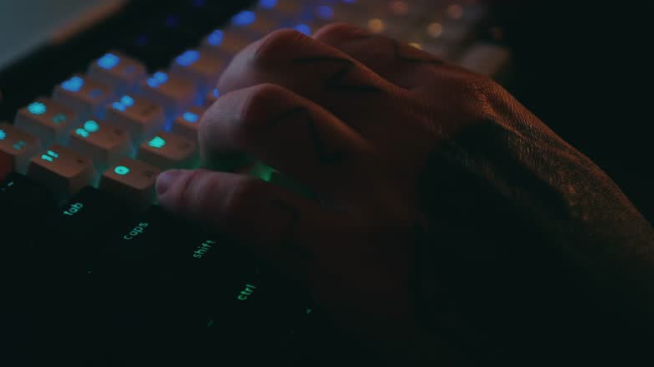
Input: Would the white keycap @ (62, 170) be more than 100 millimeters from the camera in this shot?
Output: Yes
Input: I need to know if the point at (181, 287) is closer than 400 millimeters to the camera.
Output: Yes
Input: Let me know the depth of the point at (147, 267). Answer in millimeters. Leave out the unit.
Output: 234
